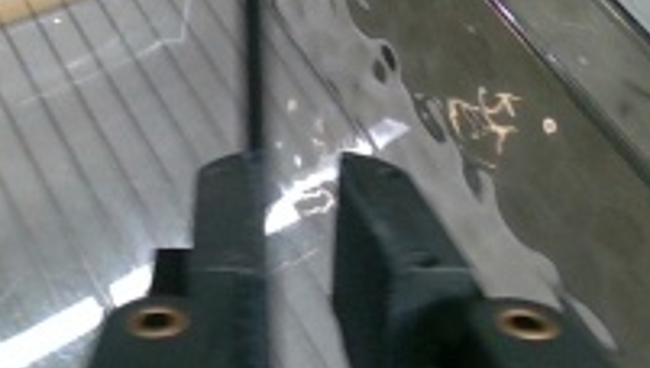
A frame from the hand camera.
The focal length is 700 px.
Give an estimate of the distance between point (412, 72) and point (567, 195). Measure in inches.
2.0 in.
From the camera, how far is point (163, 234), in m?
0.187 m.
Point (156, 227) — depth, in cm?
18.7 cm.
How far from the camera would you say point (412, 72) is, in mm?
185 mm.
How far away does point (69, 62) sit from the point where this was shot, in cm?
20.1 cm.
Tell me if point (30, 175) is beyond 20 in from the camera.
No.
